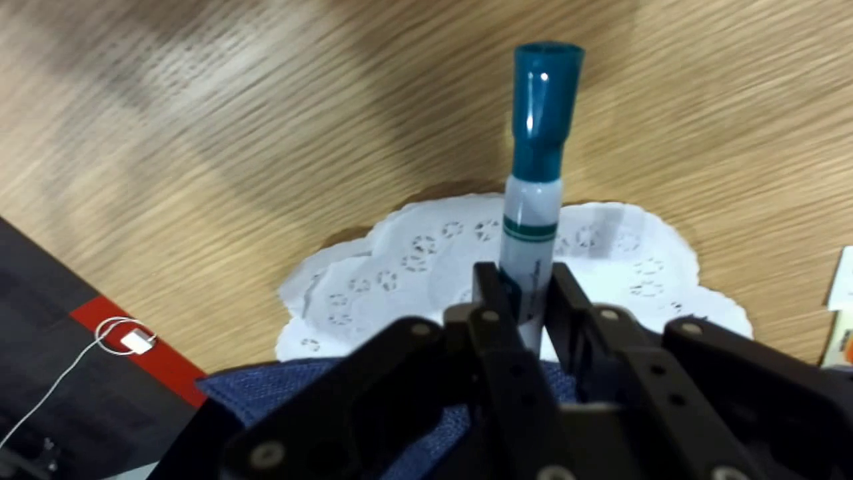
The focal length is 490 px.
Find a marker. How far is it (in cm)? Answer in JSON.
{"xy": [549, 61], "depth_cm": 12.1}
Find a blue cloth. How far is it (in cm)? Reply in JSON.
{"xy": [253, 389], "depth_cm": 32.7}
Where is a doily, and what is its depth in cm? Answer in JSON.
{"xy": [389, 275], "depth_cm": 25.8}
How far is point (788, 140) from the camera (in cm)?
19.4
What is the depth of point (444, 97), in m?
0.197
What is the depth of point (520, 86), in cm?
12.9
